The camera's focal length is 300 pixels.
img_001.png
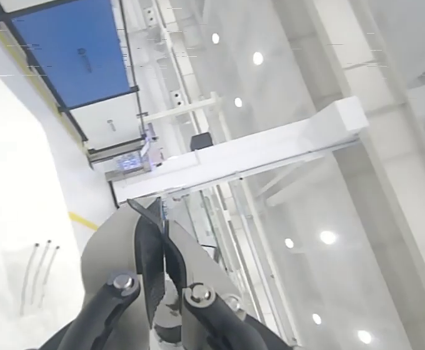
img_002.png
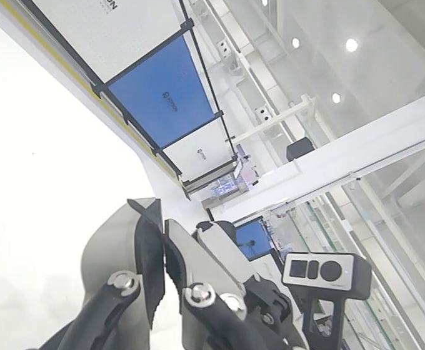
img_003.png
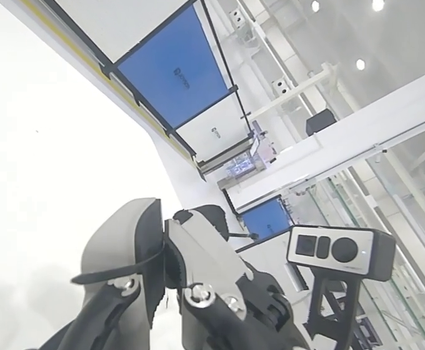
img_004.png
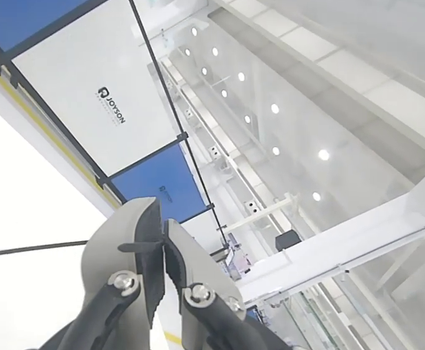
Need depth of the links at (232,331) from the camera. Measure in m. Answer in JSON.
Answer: {"result_m": 0.07}
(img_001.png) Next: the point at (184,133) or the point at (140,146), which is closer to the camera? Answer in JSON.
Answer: {"result": "point at (140,146)"}
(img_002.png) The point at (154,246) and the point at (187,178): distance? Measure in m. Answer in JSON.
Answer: {"result_m": 4.23}
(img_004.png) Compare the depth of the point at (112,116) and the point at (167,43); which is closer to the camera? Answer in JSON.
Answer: {"result": "point at (112,116)"}
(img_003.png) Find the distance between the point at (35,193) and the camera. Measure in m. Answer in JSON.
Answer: {"result_m": 0.25}
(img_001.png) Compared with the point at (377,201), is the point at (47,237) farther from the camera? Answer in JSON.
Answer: {"result": false}
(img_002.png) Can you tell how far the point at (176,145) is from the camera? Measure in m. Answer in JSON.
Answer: {"result_m": 3.58}
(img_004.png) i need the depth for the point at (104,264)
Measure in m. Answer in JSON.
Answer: {"result_m": 0.10}
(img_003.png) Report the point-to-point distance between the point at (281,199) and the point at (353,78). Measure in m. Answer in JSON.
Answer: {"result_m": 2.01}
